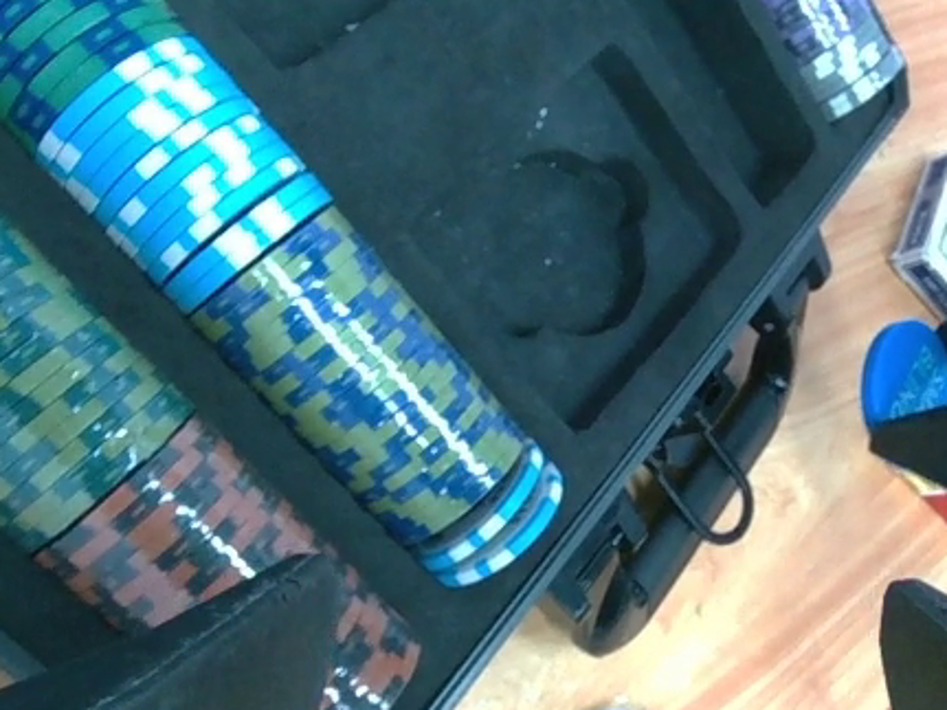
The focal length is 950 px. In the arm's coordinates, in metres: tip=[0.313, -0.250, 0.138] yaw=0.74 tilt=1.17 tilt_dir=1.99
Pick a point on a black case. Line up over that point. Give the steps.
Black case: at (556, 126)
Going straight down, the gripper lands at: (403, 604)
Gap right in the picture ~ 0.039 m
Gap up in the picture ~ 0.132 m
Picture right, in the arm's axes = (cos(yaw), sin(yaw)) = (cos(0.74), sin(0.74)) = (0.738, 0.674)
Picture up, in the arm's axes = (-sin(yaw), cos(yaw)) = (-0.674, 0.738)
Move = gap right * picture right + gap up * picture up = 0.039 * (0.738, 0.674) + 0.132 * (-0.674, 0.738) = (-0.060, 0.124) m
Target = tip + move = (0.313, -0.250) + (-0.060, 0.124) = (0.253, -0.126) m
Length of the move = sqrt((-0.060)**2 + 0.124**2) = 0.138 m
Lined up before moving (within 0.02 m)? 0.138 >= 0.02, so no
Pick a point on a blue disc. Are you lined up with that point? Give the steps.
Blue disc: at (906, 385)
Going straight down, the gripper lands at: (403, 604)
Gap right in the picture ~ 0.166 m
Gap up in the picture ~ 0.077 m
Picture right, in the arm's axes = (cos(yaw), sin(yaw)) = (cos(0.74), sin(0.74)) = (0.738, 0.674)
Picture up, in the arm's axes = (-sin(yaw), cos(yaw)) = (-0.674, 0.738)
Move = gap right * picture right + gap up * picture up = 0.166 * (0.738, 0.674) + 0.077 * (-0.674, 0.738) = (0.071, 0.169) m
Target = tip + move = (0.313, -0.250) + (0.071, 0.169) = (0.384, -0.081) m
Length of the move = sqrt(0.071**2 + 0.169**2) = 0.183 m
Lined up (within 0.02 m)? 0.183 >= 0.02, so no
